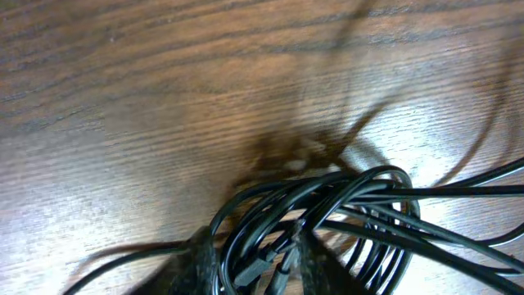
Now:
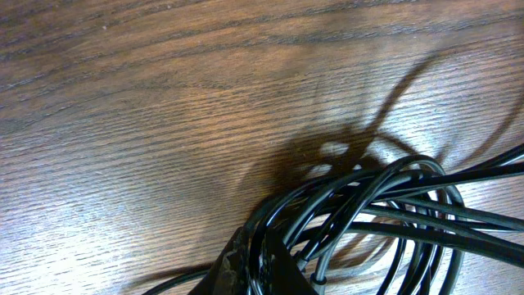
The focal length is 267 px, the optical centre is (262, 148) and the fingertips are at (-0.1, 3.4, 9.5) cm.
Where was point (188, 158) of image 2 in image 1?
[188, 156]
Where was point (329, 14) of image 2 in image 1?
[314, 26]
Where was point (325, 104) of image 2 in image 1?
[312, 107]
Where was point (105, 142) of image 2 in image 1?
[112, 142]
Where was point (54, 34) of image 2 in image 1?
[67, 46]
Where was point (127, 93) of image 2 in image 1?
[132, 98]
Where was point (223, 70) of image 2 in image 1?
[218, 76]
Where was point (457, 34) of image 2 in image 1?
[432, 43]
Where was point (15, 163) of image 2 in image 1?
[31, 162]
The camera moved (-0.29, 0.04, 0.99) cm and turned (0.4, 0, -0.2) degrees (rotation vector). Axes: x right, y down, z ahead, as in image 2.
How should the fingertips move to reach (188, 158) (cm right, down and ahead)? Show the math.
In image 1: (188, 156)
Lens distortion: small
Corrected for the turn = (188, 156) rotated by (-0.4, 0, 0.2) degrees = (188, 158)
Parallax in x = 188 - 188 = 0 px, too small to triangulate
Depth by eye ~ 10.2 cm
Right of the camera = (x - centre x) * depth / focal length = (188 - 262) * 10.2 / 267 = -2.8 cm
Down from the camera = (y - centre y) * depth / focal length = (158 - 148) * 10.2 / 267 = 0.4 cm
Offset = (right, down, depth) - fingertips = (-2.8, 0.4, 10.2) - (-0.1, 3.4, 9.5) = (-2.7, -3.0, 0.7) cm
Between the fingers? no
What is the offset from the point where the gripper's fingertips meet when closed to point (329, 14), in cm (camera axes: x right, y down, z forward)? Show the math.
In image 1: (314, 26)
Lens distortion: small
Corrected for the turn = (314, 26) rotated by (-0.4, 0, 0.2) degrees = (314, 28)
Parallax in x = 314 - 329 = -15 px
Pixels from centre = 314 - 262 = 52 px
Depth = (focal length * move right - pixels from centre * move ahead) / parallax = (267 * (-0.29) - 52 * 0.99) / (-15) = (-77.43 - 51.48) / (-15) = -128.91 / (-15) = 8.6 cm
Right of the camera = (x - centre x) * depth / focal length = (329 - 262) * 8.6 / 267 = 2.2 cm
Down from the camera = (y - centre y) * depth / focal length = (14 - 148) * 8.6 / 267 = -4.3 cm
Offset = (right, down, depth) - fingertips = (2.2, -4.3, 8.6) - (-0.1, 3.4, 9.5) = (2.3, -7.7, -0.9) cm
Between the fingers? no
